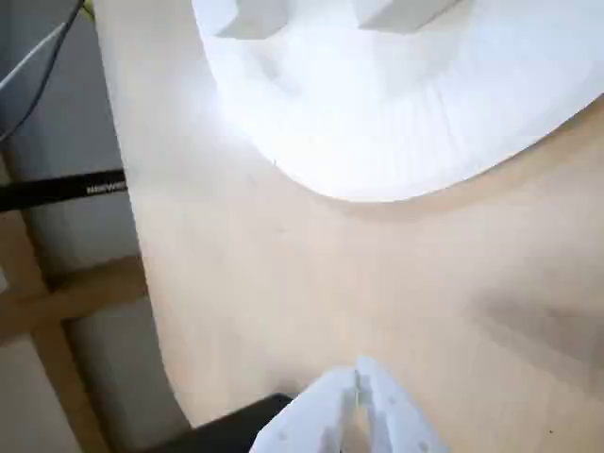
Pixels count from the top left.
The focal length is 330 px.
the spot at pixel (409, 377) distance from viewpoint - 0.14 m
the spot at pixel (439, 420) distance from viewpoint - 0.14 m
